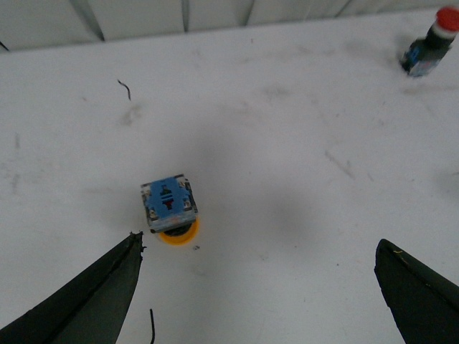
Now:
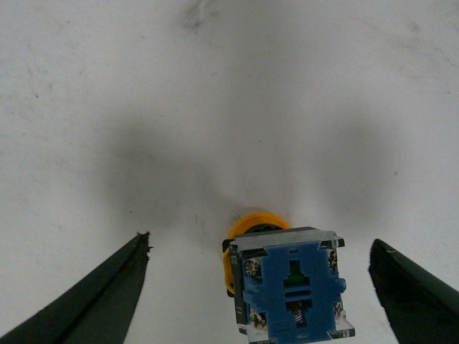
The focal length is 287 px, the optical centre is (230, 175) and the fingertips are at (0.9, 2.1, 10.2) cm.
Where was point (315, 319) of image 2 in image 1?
[175, 206]
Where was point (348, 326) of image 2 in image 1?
[191, 207]
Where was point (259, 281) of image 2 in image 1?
[151, 195]
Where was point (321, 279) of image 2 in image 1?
[176, 189]
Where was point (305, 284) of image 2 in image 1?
[169, 193]
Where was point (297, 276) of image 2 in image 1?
[166, 190]
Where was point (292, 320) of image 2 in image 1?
[165, 207]
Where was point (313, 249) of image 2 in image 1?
[171, 179]
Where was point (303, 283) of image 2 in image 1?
[168, 192]
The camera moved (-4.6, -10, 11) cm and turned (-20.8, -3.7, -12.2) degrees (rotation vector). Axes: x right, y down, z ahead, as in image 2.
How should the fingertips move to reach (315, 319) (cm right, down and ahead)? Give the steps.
Same point in image 1: (175, 206)
Lens distortion: small
Without the rotation = (175, 206) rotated by (20.8, 3.7, 12.2) degrees = (198, 90)
Shift in y = 90 - 319 = -229 px
Pixels from centre = 90 - 175 = -85 px
Depth = (focal length × move down - pixels from centre × move ahead) / shift = (287 × (-10) - (-85) × 11) / (-229) = (-2870 - (-935)) / (-229) = -1935 / (-229) = 8.4 cm
Right of the camera = (x - centre x) × depth / focal length = (315 - 230) × 8.4 / 287 = 2.5 cm
Down from the camera = (y - centre y) × depth / focal length = (319 - 175) × 8.4 / 287 = 4.2 cm
From the fingertips = (right, down, depth) - fingertips = (2.5, 4.2, 8.4) - (0.9, 2.1, 10.2) = (1.6, 2.1, -1.8) cm
Between the fingers? maybe
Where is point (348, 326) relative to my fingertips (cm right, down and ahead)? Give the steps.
Same point in image 1: (191, 207)
Lens distortion: small
Without the rotation = (191, 207) rotated by (20.8, 3.7, 12.2) degrees = (214, 95)
Shift in y = 95 - 326 = -231 px
Pixels from centre = 95 - 175 = -80 px
Depth = (focal length × move down - pixels from centre × move ahead) / shift = (287 × (-10) - (-80) × 11) / (-231) = (-2870 - (-880)) / (-231) = -1990 / (-231) = 8.6 cm
Right of the camera = (x - centre x) × depth / focal length = (348 - 230) × 8.6 / 287 = 3.5 cm
Down from the camera = (y - centre y) × depth / focal length = (326 - 175) × 8.6 / 287 = 4.5 cm
From the fingertips = (right, down, depth) - fingertips = (3.5, 4.5, 8.6) - (0.9, 2.1, 10.2) = (2.6, 2.4, -1.6) cm
Between the fingers? maybe
